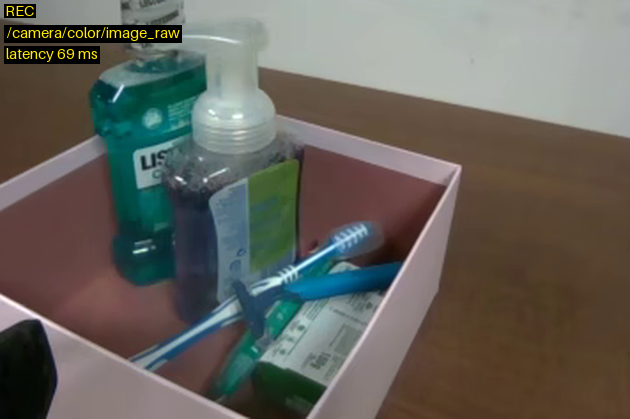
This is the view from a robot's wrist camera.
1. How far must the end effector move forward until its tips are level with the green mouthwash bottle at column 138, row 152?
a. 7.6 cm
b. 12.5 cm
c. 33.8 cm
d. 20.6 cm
d
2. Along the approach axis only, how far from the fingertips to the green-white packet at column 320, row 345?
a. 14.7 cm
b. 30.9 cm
a
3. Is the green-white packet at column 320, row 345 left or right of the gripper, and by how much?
0.5 cm left.
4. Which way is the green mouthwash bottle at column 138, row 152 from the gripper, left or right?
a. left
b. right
a
